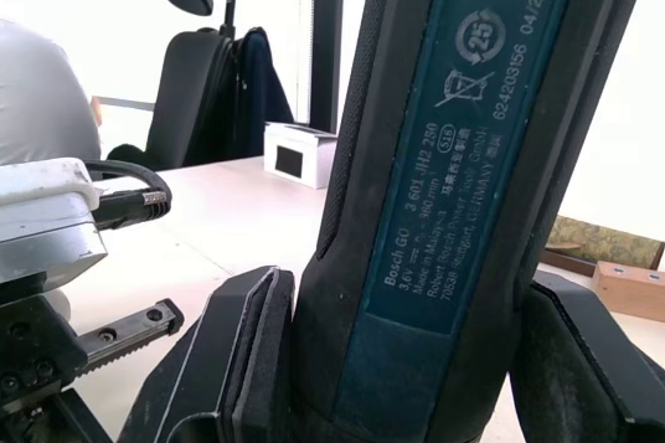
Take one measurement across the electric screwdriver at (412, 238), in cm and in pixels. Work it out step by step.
Actual size ≈ 3.1 cm
Edge pixels: (323, 218), (535, 267)
Size in pixels = sqrt((535 - 323)^2 + (267 - 218)^2) = 218 px
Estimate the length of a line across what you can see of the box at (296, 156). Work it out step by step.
Actual size ≈ 7.8 cm
Edge pixels: (292, 179), (303, 126)
Size in pixels = sqrt((303 - 292)^2 + (179 - 126)^2) = 54 px
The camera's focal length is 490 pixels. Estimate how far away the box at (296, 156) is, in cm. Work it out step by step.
Depth = focal length * actual size / size in pixels = 490 * 7.8 / 54 = 70.8 cm
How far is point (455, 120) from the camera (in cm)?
6.1
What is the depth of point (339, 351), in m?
0.074
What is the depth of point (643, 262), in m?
0.505
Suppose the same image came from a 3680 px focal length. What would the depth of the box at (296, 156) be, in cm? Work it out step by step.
Depth = focal length * actual size / size in pixels = 3680 * 7.8 / 54 = 531.6 cm
